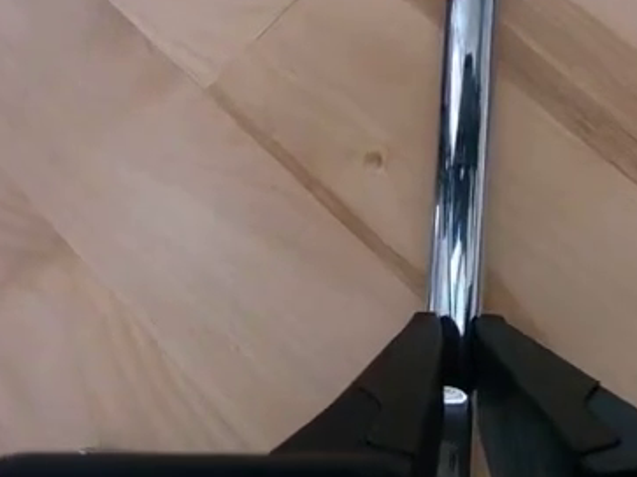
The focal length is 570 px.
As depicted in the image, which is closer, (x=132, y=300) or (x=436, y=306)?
(x=436, y=306)

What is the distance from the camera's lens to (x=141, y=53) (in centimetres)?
14.5

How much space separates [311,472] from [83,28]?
14.5 centimetres

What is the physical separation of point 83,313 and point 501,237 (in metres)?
0.093

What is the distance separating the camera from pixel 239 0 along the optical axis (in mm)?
140

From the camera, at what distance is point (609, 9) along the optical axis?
0.374 ft

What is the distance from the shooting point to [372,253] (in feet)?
0.390

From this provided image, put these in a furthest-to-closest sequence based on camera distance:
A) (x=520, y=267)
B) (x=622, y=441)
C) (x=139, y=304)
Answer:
(x=139, y=304), (x=520, y=267), (x=622, y=441)

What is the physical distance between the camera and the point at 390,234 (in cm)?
11.9

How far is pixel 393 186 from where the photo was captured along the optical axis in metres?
0.120

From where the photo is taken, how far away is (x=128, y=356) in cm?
13.0

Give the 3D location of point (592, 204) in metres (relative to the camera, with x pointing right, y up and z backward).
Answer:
(0.055, 0.007, -0.108)

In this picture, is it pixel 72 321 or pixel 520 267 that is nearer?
pixel 520 267

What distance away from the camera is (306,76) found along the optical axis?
0.131 m

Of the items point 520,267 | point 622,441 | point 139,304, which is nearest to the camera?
point 622,441

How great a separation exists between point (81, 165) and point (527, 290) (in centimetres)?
10.6

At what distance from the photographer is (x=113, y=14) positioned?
5.89 inches

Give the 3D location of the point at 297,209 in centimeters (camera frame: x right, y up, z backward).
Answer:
(-0.4, 0.6, -12.6)

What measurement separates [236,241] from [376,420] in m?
0.071

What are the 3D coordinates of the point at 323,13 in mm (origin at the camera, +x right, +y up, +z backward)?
(2, 52, -133)

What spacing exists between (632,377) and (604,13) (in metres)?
0.077

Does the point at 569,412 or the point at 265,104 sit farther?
the point at 265,104

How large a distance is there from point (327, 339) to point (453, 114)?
5.3cm
